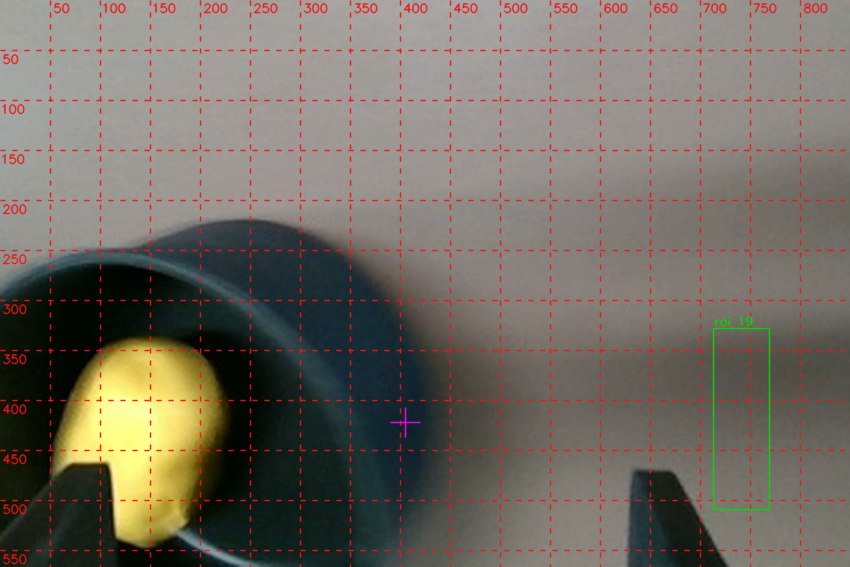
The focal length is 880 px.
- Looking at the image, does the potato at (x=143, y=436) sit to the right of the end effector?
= no
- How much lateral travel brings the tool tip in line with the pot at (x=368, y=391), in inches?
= 0.4 left
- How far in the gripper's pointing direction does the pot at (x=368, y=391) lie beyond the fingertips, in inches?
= 4.5
